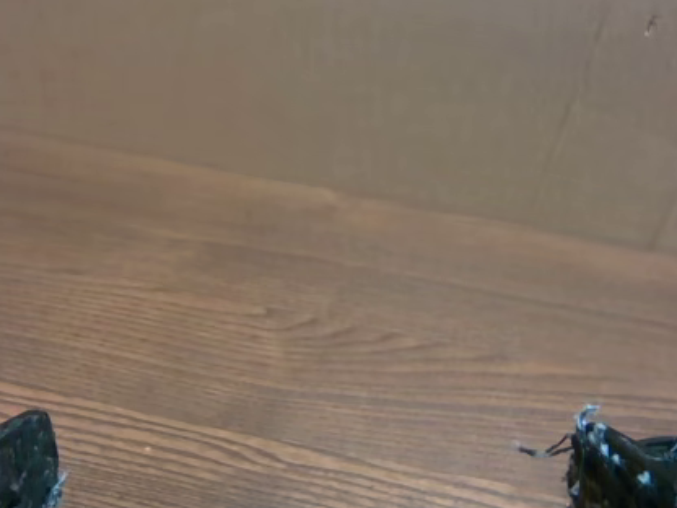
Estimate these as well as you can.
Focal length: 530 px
Measure how far the spot at pixel (62, 235) and the spot at pixel (257, 192) are from each other. Report lengths in millimeters. Answer: 208
Of the two, the spot at pixel (244, 373) and the spot at pixel (257, 192), which one is farther back? Answer: spot at pixel (257, 192)
So is the spot at pixel (490, 345) further from the camera than 940 millimetres, would you say? Write 1 for yes and 0 for no. Answer: 0
